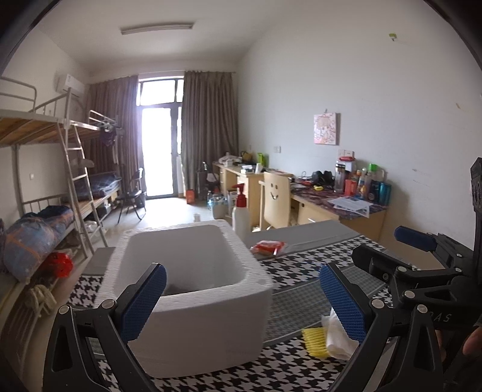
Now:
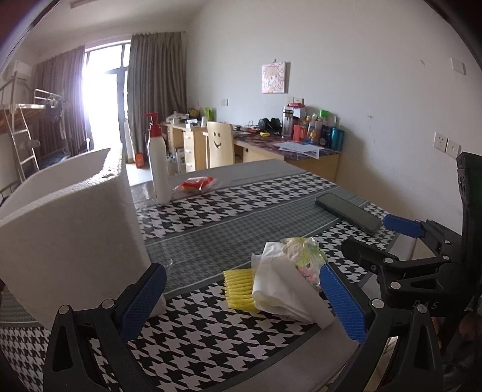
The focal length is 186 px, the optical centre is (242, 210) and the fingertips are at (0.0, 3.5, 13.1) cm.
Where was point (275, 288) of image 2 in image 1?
[340, 342]
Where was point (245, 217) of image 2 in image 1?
[314, 283]
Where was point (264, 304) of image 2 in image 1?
[333, 353]
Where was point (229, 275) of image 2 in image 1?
[308, 333]
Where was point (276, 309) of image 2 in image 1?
[340, 356]
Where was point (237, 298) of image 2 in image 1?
[316, 349]
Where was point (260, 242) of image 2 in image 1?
[326, 306]
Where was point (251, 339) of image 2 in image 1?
[319, 376]
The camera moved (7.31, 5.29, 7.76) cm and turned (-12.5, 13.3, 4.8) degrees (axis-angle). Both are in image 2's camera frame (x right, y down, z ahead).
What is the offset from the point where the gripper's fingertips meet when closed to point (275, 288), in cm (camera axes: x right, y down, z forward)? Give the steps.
Same point in image 1: (340, 342)
Lens distortion: too large to triangulate
Depth by eye ≈ 18.6 cm
Right of the camera ≈ 3.5 cm
Down from the camera ≈ 8.4 cm
Offset = (right, down, depth) - fingertips = (3.5, 8.4, 18.6) - (0.0, 3.5, 13.1) = (3.5, 4.9, 5.5) cm
Between the fingers? no
